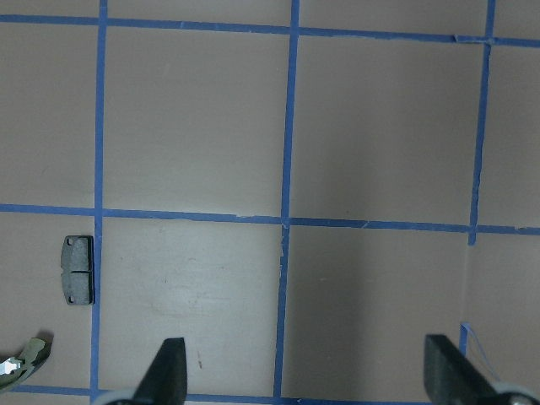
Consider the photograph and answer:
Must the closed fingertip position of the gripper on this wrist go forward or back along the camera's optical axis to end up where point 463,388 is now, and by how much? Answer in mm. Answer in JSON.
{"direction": "back", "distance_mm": 45}

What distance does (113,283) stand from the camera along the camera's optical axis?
0.507 m

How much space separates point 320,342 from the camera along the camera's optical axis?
20.19 inches

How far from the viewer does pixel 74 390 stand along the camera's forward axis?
1.689 feet

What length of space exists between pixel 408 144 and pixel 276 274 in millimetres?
239

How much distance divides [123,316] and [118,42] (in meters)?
0.351

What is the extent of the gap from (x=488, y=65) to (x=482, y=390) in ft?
1.623

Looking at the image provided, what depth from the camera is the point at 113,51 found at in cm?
49.1

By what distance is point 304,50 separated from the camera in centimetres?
49.2

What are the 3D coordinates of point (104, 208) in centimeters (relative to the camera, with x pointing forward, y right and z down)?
(50.2, -21.8, 0.9)

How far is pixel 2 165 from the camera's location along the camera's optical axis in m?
0.498

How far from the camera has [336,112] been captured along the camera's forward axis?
49.7cm

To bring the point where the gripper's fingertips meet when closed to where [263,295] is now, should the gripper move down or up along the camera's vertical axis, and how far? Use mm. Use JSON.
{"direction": "down", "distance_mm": 64}

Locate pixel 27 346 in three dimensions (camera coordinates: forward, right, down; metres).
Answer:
(0.492, -0.312, 0.183)

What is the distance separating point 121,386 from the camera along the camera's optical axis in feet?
1.689

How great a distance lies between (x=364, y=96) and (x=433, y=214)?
0.578 ft

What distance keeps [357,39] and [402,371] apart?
17.15 inches

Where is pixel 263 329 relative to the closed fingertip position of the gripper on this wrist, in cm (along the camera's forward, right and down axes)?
(35.1, -2.5, 10.9)

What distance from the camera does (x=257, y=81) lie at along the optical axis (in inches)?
19.45

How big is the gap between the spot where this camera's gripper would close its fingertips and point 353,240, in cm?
35.7

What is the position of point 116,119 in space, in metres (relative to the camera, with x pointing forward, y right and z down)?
(0.496, -0.199, -0.105)

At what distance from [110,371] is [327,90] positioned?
46.2cm
